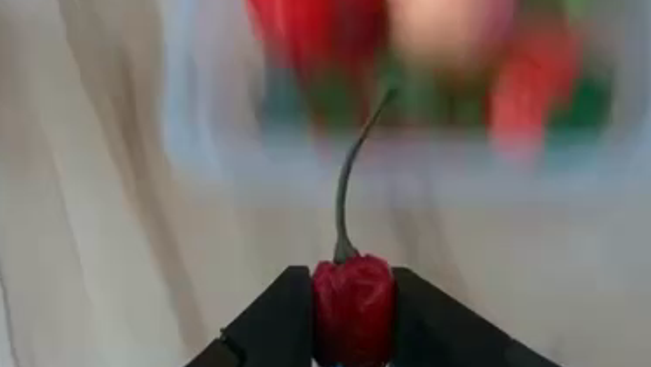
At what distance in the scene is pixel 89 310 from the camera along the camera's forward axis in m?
0.276

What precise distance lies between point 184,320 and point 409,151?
0.129 m

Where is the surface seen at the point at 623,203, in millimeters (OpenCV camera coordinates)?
(110, 8, 214)

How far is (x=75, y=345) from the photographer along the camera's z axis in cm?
27.5

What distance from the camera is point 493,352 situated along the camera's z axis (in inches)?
2.82

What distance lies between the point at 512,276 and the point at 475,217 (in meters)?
0.027

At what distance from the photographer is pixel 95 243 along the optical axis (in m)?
0.280

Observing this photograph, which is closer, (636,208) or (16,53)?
(636,208)

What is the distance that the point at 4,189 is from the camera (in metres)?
0.302

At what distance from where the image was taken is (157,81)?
282 mm

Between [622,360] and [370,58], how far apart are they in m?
0.143

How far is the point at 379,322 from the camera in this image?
3.59 inches

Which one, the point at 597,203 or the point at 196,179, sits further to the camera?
the point at 196,179

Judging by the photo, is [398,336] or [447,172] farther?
[447,172]

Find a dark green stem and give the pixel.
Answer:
[342, 219]

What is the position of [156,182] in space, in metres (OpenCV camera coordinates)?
(-0.084, 0.000, 0.275)

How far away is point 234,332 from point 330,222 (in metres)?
0.171

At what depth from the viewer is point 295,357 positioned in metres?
0.072
